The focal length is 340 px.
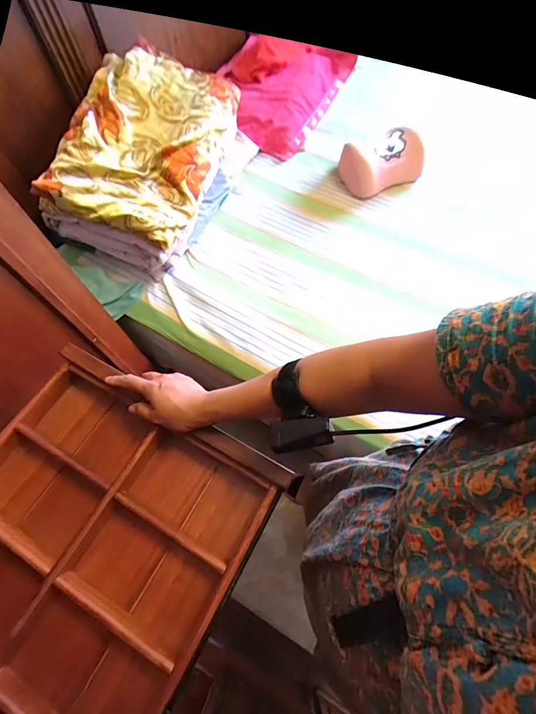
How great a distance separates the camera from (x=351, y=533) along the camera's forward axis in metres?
0.378

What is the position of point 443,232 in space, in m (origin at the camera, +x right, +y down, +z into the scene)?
(0.512, -0.362, 0.981)

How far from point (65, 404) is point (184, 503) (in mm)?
252

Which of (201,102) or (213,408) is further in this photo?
(201,102)

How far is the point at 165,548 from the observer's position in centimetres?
45.3

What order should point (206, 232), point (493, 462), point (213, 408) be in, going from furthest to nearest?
point (206, 232)
point (213, 408)
point (493, 462)

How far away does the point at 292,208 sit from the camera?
1101 millimetres

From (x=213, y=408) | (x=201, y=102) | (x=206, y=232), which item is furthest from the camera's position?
(x=206, y=232)

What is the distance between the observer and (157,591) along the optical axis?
0.434 metres

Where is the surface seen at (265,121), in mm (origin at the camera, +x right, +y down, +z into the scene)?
(-9, -829, 1185)

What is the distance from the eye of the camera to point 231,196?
43.26 inches

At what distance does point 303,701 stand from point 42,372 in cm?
98.7

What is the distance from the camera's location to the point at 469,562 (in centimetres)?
21.7

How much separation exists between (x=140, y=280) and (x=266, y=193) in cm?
50.0

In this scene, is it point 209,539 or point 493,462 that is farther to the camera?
point 209,539

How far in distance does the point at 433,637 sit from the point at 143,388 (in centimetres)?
39.7

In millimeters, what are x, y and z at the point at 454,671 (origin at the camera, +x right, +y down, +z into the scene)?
(106, 179, 192)

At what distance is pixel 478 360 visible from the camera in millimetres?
252

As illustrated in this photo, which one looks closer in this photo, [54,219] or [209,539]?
[209,539]

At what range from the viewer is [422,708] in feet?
0.684

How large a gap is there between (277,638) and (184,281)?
1111 mm

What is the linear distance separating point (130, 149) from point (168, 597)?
947 mm

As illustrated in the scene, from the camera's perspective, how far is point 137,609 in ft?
1.378
